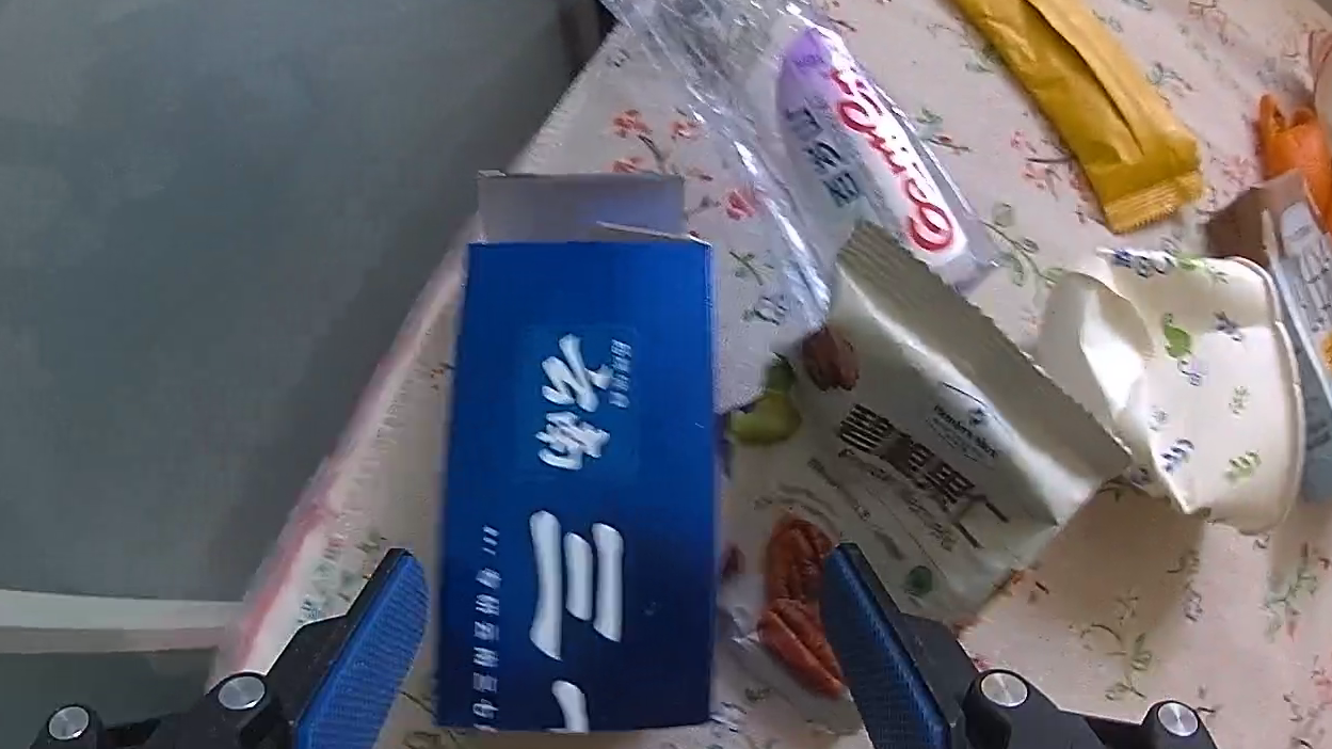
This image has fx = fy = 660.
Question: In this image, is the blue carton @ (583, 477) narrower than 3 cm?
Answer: No

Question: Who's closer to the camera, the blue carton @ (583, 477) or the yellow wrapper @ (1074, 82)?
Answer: The blue carton

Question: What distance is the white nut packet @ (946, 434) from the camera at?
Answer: Around 11.5 cm

